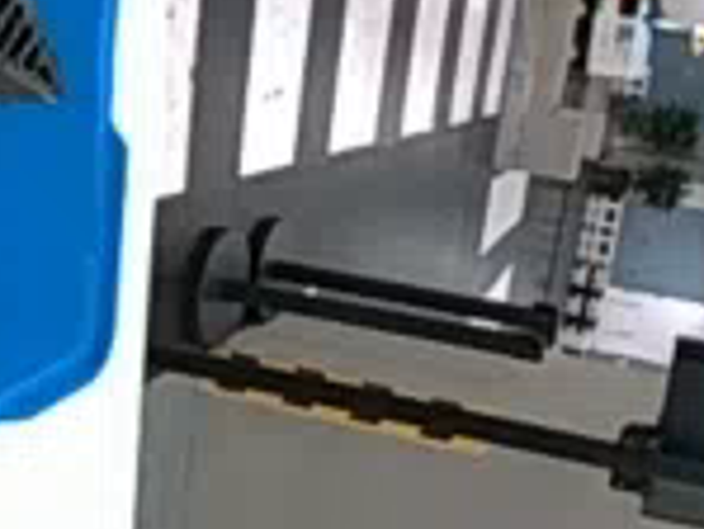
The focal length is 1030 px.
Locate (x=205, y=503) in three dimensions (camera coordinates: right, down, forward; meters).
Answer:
(-0.404, 0.668, 2.834)

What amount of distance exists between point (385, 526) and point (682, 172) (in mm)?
9627

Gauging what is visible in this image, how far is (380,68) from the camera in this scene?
12.623ft

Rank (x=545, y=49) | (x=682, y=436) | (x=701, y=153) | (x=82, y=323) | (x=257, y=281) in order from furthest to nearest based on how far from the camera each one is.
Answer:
(x=701, y=153) → (x=545, y=49) → (x=257, y=281) → (x=682, y=436) → (x=82, y=323)

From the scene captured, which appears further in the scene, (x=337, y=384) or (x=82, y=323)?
(x=337, y=384)

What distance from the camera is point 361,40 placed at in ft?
11.738

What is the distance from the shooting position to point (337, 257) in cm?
387.5

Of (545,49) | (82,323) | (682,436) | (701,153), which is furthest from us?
(701,153)

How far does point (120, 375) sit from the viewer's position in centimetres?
69.7

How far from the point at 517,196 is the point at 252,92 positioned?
566.3 cm

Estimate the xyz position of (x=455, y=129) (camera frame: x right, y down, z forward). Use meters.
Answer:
(0.557, -0.701, 5.444)

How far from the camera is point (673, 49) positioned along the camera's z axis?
460.46 inches

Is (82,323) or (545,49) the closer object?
(82,323)

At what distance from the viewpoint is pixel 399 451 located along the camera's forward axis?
2.635m

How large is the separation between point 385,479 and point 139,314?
2038 mm

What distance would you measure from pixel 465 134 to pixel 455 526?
345.3 cm

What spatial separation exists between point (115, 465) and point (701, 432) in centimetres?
124.4

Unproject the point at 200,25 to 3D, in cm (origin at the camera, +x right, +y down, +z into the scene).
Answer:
(-34.1, -54.2, 242.6)

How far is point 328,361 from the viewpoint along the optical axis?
2.835 meters

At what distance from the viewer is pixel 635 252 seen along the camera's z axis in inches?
458.31

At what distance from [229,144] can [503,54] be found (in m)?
3.989

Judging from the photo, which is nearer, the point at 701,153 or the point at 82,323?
the point at 82,323

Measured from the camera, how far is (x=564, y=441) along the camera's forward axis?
67.77 inches
